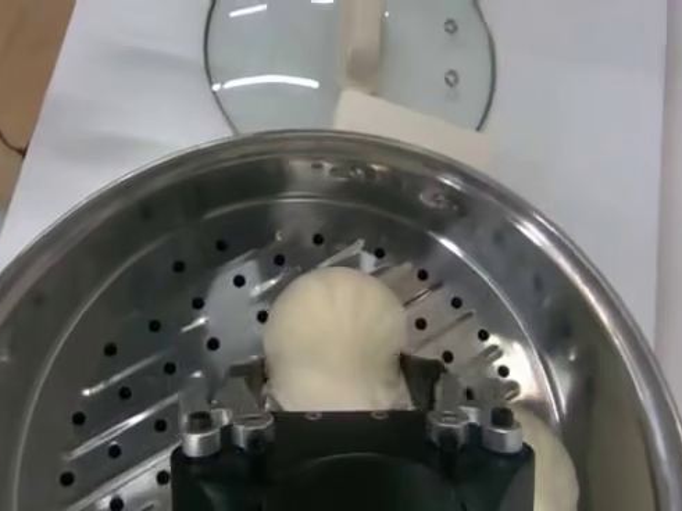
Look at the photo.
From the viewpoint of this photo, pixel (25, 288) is 16.5cm away.
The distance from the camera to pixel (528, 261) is 21.2cm.
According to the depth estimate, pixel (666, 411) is 18.9cm from the camera.
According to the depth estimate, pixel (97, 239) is 18.5cm from the camera.
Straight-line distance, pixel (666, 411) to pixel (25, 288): 25.6cm.
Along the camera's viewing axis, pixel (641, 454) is 19.4cm out.
